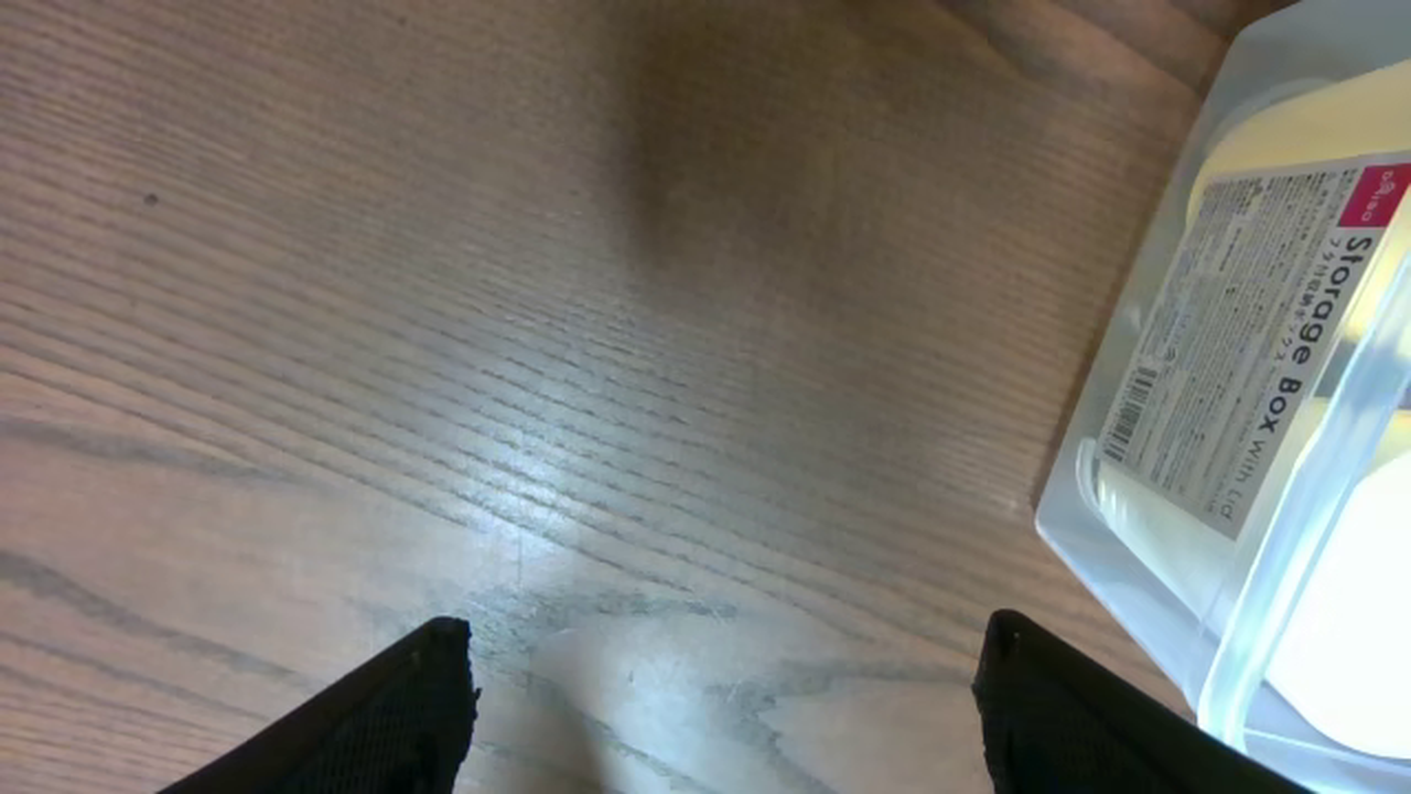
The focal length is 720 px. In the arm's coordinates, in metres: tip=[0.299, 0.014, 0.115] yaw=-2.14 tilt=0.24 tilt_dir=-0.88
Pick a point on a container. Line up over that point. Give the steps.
Container: pixel (1226, 503)
Spot straight below the gripper: (677, 420)
Gap right in the picture ≈ 0.110 m
Gap up in the picture ≈ 0.003 m
Picture right, in the arm's axes = (cos(yaw), sin(yaw)) = (cos(-2.14), sin(-2.14)) = (-0.539, -0.842)
Picture up, in the arm's axes = (-sin(yaw), cos(yaw)) = (0.842, -0.539)
Move = gap right × picture right + gap up × picture up = 0.110 × (-0.539, -0.842) + 0.003 × (0.842, -0.539) = (-0.057, -0.094) m
Target = tip + move = (0.299, 0.014) + (-0.057, -0.094) = (0.242, -0.080) m
Length of the move = √((-0.057)² + (-0.094)²) = 0.110 m
Already lined up (within 0.02 m)? 0.110 ≥ 0.02, so no
